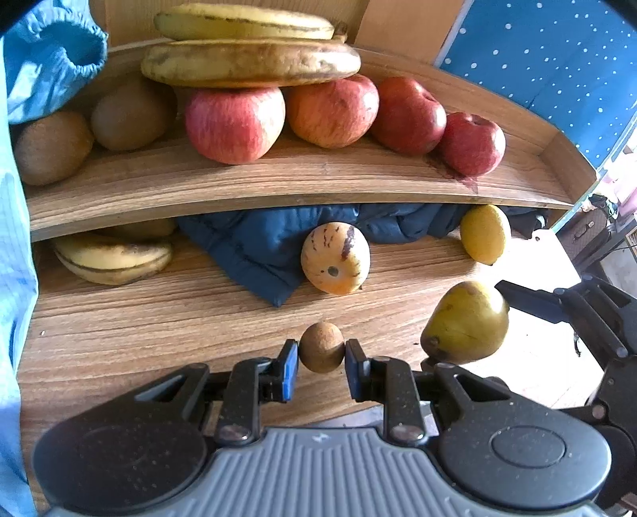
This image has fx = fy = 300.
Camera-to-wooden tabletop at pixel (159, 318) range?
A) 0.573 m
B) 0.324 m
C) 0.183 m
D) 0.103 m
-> C
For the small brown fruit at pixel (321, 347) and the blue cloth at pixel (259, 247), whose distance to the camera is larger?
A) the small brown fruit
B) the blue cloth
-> B
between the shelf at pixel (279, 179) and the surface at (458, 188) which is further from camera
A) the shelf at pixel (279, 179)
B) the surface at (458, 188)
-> B
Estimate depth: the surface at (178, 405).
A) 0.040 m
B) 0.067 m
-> B
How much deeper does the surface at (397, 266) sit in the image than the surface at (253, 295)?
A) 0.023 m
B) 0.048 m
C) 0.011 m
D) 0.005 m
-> B
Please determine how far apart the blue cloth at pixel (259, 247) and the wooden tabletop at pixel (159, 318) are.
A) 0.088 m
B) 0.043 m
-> A
